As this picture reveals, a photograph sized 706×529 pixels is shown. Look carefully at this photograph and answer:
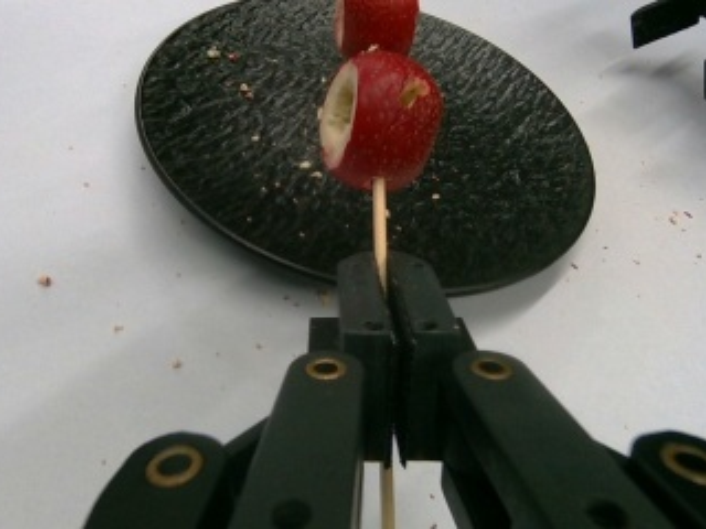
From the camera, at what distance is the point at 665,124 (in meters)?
0.31

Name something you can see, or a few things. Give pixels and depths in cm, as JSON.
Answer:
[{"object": "black plate", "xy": [228, 122], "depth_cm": 21.0}]

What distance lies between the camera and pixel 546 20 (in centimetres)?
37.1

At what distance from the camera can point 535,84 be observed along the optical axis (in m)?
0.26

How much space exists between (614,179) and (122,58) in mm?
269

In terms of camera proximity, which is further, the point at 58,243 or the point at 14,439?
the point at 58,243

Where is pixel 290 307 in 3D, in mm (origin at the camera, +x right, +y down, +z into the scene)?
(-23, 16, 175)

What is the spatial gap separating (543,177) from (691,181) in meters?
0.12

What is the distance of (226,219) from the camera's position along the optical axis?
0.17 metres

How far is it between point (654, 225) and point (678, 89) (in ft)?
0.53

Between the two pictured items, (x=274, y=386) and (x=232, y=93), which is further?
(x=232, y=93)

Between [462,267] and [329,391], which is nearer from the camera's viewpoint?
[329,391]

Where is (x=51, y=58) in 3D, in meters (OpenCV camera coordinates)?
(-0.151, -0.103, 0.231)

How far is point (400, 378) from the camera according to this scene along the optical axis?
0.271ft

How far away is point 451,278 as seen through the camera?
0.560ft

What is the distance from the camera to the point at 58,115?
20.9cm

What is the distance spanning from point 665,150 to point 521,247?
168 mm

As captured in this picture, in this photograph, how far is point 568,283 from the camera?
21.1 centimetres
